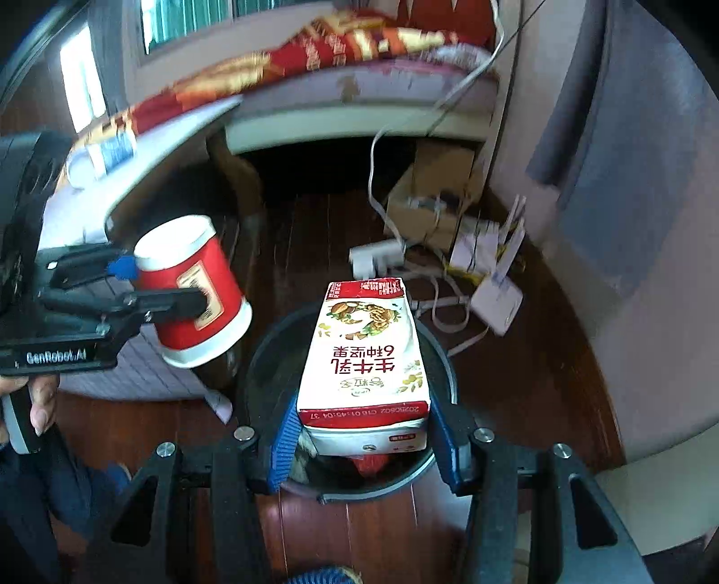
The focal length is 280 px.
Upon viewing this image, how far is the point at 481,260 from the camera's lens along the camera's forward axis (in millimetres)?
681

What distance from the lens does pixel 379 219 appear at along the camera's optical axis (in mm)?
830

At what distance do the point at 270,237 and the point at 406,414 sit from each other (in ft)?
2.643

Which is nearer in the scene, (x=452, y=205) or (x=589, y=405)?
(x=589, y=405)

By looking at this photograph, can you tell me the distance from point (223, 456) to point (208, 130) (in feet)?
1.660

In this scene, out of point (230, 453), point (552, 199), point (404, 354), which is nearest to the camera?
point (230, 453)

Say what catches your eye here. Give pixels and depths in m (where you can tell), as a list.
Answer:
- bin (265, 355): 0.321 m
- bed (359, 58)
- white checked cloth (135, 368): 0.331 m
- cardboard box (431, 197): 0.839 m
- blue paper cup (112, 152)

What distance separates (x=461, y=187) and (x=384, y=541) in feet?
3.180

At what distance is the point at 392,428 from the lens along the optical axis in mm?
102

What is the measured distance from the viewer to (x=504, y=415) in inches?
18.94

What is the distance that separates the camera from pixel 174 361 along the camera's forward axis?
0.154m

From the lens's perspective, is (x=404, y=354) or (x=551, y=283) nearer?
(x=404, y=354)

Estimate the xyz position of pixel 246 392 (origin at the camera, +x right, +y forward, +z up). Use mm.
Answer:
(-129, 280, -92)

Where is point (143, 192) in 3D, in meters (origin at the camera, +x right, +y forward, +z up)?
(-0.236, 0.208, 0.128)

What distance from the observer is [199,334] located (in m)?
0.151

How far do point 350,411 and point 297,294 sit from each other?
1.958ft

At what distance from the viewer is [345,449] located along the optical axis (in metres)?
0.111

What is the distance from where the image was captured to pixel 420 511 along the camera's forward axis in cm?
38.8
